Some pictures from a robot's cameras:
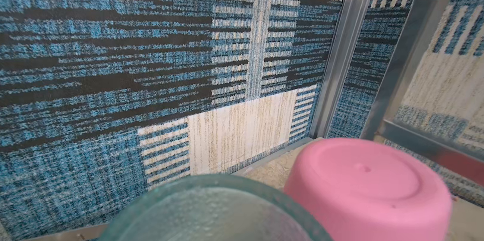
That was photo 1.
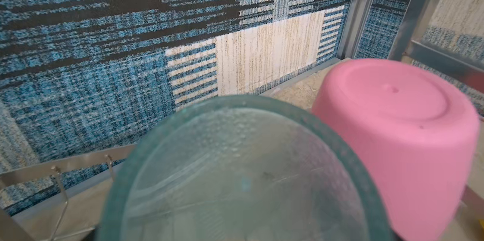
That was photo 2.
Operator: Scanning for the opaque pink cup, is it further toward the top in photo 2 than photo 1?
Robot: yes
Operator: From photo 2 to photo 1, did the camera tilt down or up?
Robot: up
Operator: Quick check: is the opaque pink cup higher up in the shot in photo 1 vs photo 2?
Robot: no
